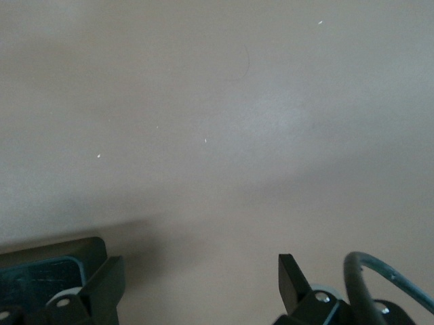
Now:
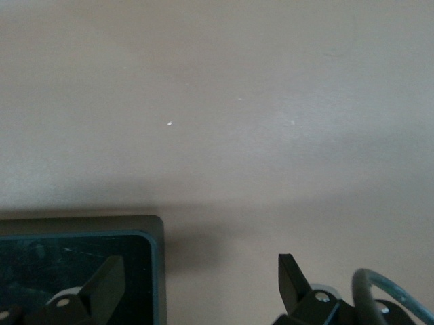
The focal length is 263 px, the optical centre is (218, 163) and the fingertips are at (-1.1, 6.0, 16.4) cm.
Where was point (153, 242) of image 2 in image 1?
[81, 264]
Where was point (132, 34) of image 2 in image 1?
[54, 83]
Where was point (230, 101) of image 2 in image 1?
[149, 130]
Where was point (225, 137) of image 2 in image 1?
[149, 161]
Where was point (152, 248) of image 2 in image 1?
[81, 272]
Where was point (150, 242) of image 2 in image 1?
[80, 266]
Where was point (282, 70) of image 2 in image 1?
[191, 98]
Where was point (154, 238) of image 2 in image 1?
[83, 260]
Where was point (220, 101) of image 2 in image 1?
[141, 131]
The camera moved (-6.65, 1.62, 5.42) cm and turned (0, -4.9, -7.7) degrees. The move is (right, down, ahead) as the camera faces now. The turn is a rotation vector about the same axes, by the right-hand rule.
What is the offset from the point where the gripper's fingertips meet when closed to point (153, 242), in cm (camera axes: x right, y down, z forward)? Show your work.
Same point in image 1: (81, 264)
Lens distortion: small
Without the rotation = (81, 264) rotated by (0, 4.9, 7.7) degrees = (97, 243)
Shift in x = 97 - 153 = -56 px
Pixels from centre = 97 - 218 = -121 px
Depth = (focal length * move right - pixels from centre * move ahead) / shift = (263 * (-6.65) - (-121) * 5.42) / (-56) = (-1748.95 - (-655.82)) / (-56) = -1093.13 / (-56) = 19.5 cm
Right of the camera = (x - centre x) * depth / focal length = (153 - 218) * 19.5 / 263 = -4.8 cm
Down from the camera = (y - centre y) * depth / focal length = (242 - 163) * 19.5 / 263 = 5.9 cm
Offset = (right, down, depth) - fingertips = (-4.8, 5.9, 19.5) - (-1.1, 6.0, 16.4) = (-3.7, -0.1, 3.1) cm
Between the fingers? no
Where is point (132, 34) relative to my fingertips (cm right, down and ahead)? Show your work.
Same point in image 1: (54, 83)
Lens distortion: small
Without the rotation = (54, 83) rotated by (0, 4.9, 7.7) degrees = (95, 68)
Shift in x = 95 - 132 = -37 px
Pixels from centre = 95 - 218 = -123 px
Depth = (focal length * move right - pixels from centre * move ahead) / shift = (263 * (-6.65) - (-123) * 5.42) / (-37) = (-1748.95 - (-666.66)) / (-37) = -1082.29 / (-37) = 29.3 cm
Right of the camera ~ -9.6 cm
Down from the camera ~ -14.5 cm
Offset = (right, down, depth) - fingertips = (-9.6, -14.5, 29.3) - (-1.1, 6.0, 16.4) = (-8.5, -20.5, 12.9) cm
Between the fingers? no
